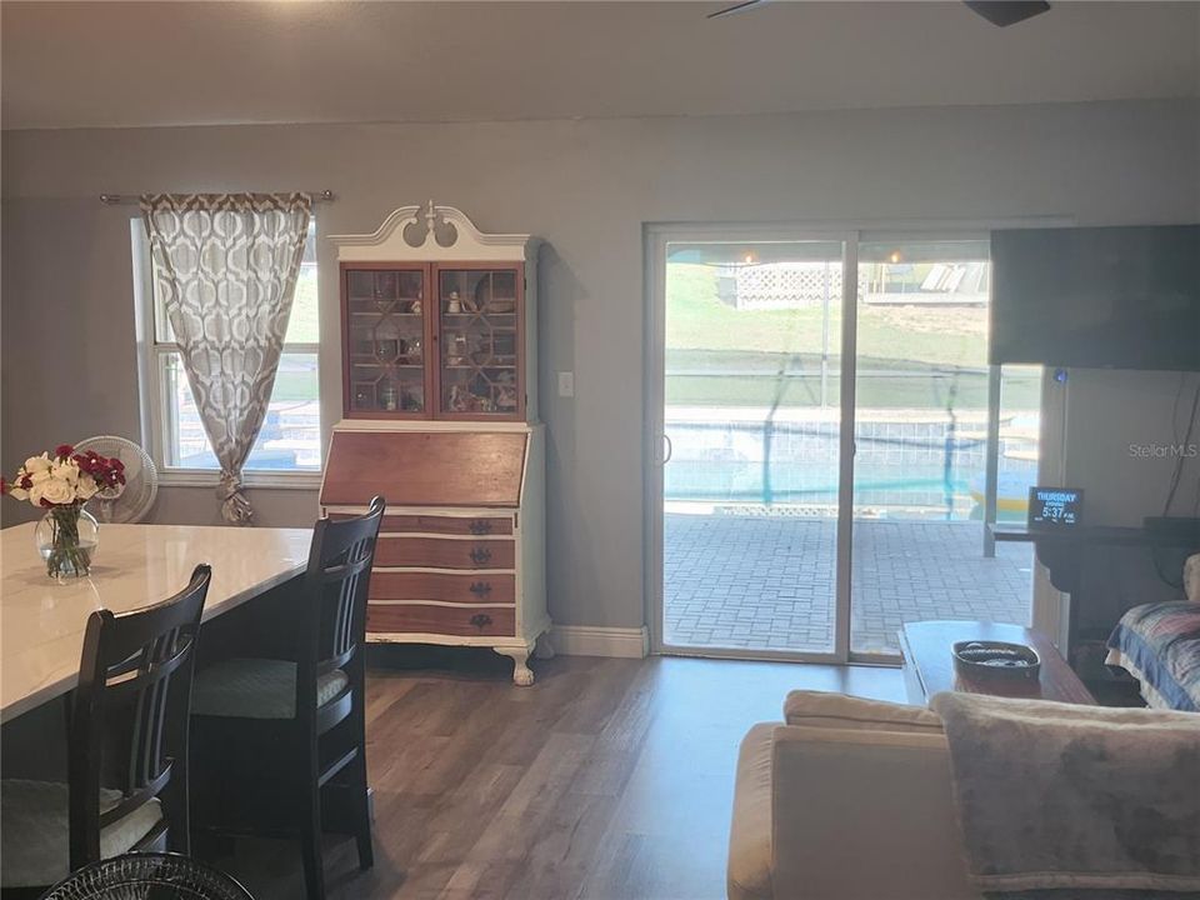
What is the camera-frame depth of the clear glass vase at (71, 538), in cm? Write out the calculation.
Edge pixels: (67, 506), (67, 580)
True size across the line of sight: about 19.2 cm
Size in pixels = 580 - 506 = 74 px
Focal length: about 1050 px
Depth = focal length * true size / size in pixels = 1050 * 19.2 / 74 = 272.4 cm
